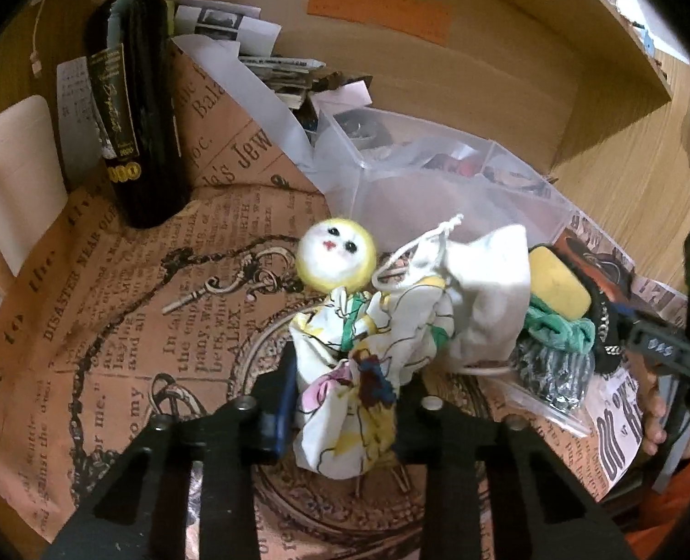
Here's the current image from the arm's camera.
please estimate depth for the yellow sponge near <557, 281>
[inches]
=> 5.1 inches
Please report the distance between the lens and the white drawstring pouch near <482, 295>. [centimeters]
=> 10.7 centimeters
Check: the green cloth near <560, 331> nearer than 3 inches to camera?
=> no
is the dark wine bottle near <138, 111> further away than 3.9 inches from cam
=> yes
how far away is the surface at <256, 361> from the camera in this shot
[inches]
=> 5.0 inches
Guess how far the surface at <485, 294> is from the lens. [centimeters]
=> 10.6 centimeters
